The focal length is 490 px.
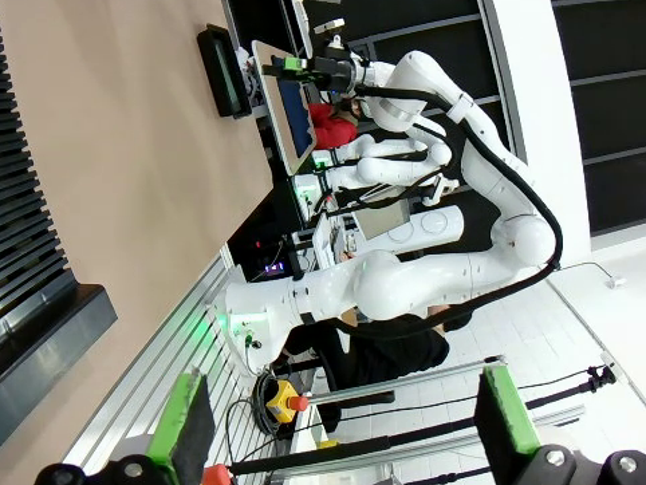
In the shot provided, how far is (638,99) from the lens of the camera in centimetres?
441.2

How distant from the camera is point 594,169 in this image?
473.6 centimetres

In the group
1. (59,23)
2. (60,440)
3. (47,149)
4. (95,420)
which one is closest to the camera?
(60,440)

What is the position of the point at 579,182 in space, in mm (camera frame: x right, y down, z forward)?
(2670, -629, 4554)

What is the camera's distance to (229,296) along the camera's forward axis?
3.372 ft

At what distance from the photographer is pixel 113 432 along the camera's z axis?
22.30 inches

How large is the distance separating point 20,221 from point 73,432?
0.522ft

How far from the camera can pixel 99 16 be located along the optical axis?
0.479 metres

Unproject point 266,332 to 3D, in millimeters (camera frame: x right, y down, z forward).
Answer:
(-124, 196, 1036)

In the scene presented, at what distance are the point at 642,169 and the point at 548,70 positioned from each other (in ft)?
5.740

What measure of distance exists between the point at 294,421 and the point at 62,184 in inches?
38.92

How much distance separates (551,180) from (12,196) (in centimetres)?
501.8

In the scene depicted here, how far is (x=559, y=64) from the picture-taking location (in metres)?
4.176

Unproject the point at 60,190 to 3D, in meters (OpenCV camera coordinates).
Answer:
(-0.225, -0.044, 0.374)

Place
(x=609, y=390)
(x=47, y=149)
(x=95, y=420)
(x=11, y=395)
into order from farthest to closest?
(x=609, y=390)
(x=95, y=420)
(x=47, y=149)
(x=11, y=395)

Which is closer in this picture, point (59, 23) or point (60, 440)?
point (60, 440)

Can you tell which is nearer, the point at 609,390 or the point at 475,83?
the point at 609,390

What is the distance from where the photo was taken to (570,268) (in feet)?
15.658

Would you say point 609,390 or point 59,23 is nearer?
point 59,23

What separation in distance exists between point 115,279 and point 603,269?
5.035m

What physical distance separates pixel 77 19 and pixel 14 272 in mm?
306

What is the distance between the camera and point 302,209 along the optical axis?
6.747 ft

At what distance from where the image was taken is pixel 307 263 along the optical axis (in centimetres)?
219.7
